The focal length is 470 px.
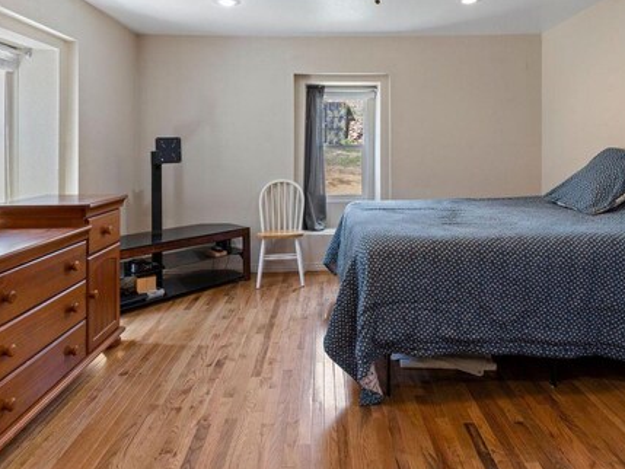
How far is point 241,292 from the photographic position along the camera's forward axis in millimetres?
4036

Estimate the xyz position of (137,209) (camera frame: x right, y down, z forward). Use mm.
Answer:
(-1642, -251, 4562)

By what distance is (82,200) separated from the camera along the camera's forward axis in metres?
2.67

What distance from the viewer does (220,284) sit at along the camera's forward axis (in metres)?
4.19

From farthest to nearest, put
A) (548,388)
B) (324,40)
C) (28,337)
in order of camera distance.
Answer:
(324,40), (548,388), (28,337)

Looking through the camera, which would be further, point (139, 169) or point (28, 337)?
point (139, 169)

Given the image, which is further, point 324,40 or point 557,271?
point 324,40

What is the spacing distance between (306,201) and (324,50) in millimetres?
1482

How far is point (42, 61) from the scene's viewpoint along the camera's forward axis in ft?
10.7

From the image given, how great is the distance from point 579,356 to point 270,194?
3095mm

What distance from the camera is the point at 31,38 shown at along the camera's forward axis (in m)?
2.97

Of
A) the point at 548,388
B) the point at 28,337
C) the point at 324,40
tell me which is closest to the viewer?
the point at 28,337

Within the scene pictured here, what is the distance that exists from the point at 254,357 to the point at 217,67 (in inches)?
116

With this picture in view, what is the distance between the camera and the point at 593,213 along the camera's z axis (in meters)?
2.74

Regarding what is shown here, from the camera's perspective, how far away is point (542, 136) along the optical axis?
14.3 ft

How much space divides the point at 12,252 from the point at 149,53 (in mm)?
3251

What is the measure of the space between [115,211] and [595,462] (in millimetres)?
2645

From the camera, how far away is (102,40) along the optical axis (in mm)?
3765

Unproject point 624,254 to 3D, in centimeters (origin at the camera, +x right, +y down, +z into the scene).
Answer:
(142, 9, 207)

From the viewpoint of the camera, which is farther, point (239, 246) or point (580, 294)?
point (239, 246)

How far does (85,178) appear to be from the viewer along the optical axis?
3.62 meters

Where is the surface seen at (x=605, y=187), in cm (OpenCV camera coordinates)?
(180, -29, 279)

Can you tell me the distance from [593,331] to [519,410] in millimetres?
494
